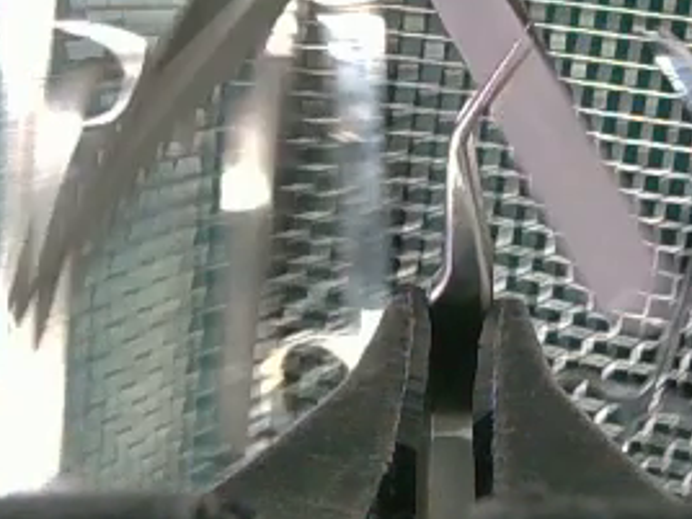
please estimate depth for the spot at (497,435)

Around 9.4 centimeters.

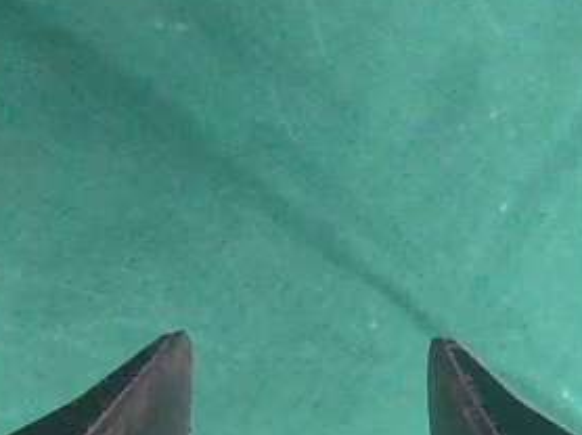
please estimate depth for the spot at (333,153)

Around 20.1 centimeters.

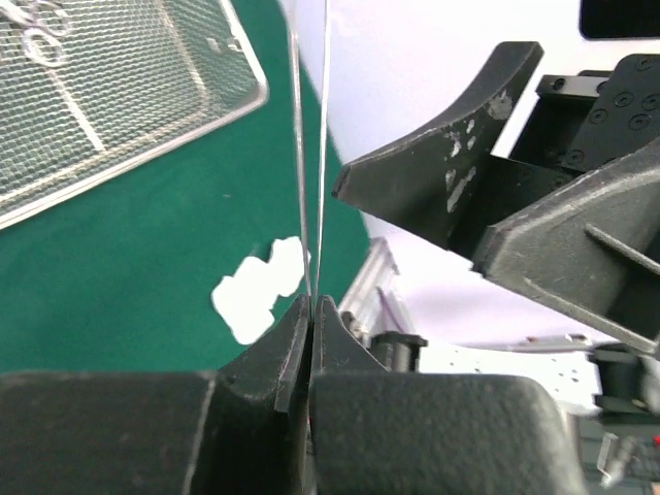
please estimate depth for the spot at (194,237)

Around 42.6 centimeters.

